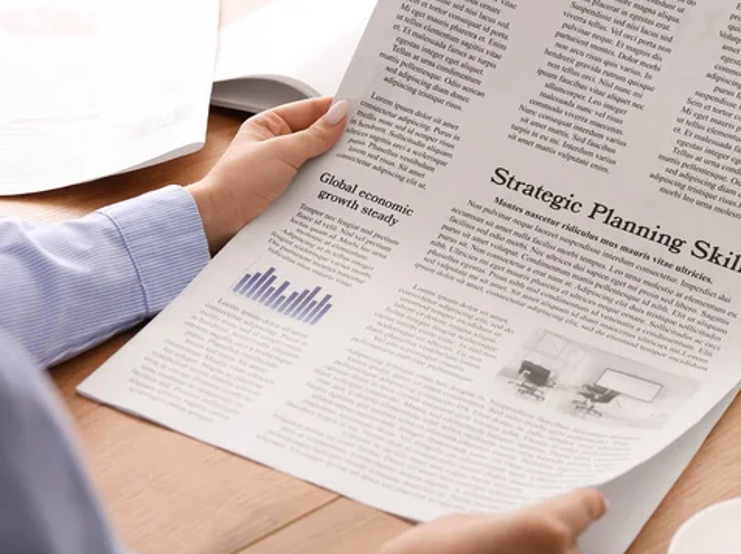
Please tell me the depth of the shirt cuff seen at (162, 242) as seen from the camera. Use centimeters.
159.5 centimeters
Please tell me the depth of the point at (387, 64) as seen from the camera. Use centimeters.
164.0 centimeters
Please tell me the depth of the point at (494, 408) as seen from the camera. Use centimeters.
143.4 centimeters
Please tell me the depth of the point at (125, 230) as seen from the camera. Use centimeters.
160.4 centimeters
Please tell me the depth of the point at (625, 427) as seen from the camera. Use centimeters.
141.6 centimeters
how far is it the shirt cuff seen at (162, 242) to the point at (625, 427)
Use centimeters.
43.0 centimeters
